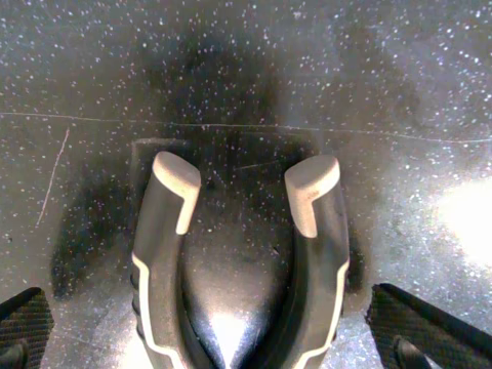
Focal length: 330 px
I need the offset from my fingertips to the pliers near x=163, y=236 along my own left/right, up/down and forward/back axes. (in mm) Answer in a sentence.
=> Go 9 millimeters left, 29 millimeters up and 5 millimeters back.
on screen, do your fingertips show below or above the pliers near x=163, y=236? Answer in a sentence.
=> The fingertips appear below the pliers near x=163, y=236 in the picture.
